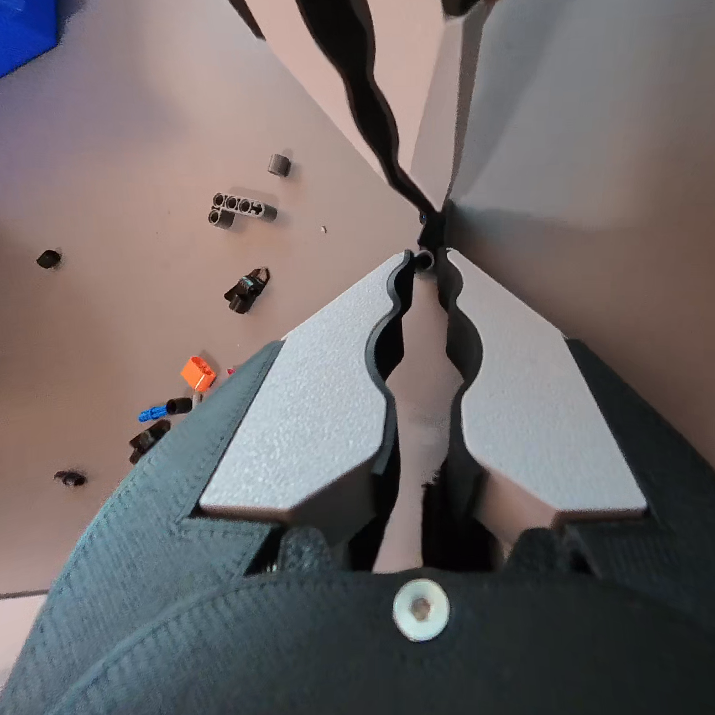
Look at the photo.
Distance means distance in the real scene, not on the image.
Q: Calculate the distance from the point at column 32, row 563 to the point at column 362, row 57.
A: The segment joining the point at column 32, row 563 and the point at column 362, row 57 has a length of 11.6 inches.
Q: how far away is the point at column 144, row 15 from the point at column 513, row 240
A: The point at column 513, row 240 and the point at column 144, row 15 are 9.8 inches apart.
Q: Compute the norm of the vector from the point at column 1, row 498 to the point at column 427, row 8.
A: The point at column 427, row 8 lies at a distance from the point at column 1, row 498 of about 12.9 inches.
Q: Could you figure out which of the point at column 362, row 57 and the point at column 513, row 240 is farther away?
A: Of the point at column 362, row 57 and the point at column 513, row 240, the one sitting further away is the point at column 513, row 240.
Q: Depth of the point at column 144, row 15 from the viewer?
A: The point at column 144, row 15 appears at a camera distance of 9.7 inches.
Q: Which lies at a shorter distance from the camera: the point at column 1, row 498 or the point at column 322, row 17?
A: Looking at the point at column 1, row 498 and the point at column 322, row 17, what sits nearer the lens is the point at column 322, row 17.
Q: What's the z-distance of the point at column 32, row 563 from the camera?
A: The depth of the point at column 32, row 563 is 10.9 inches.
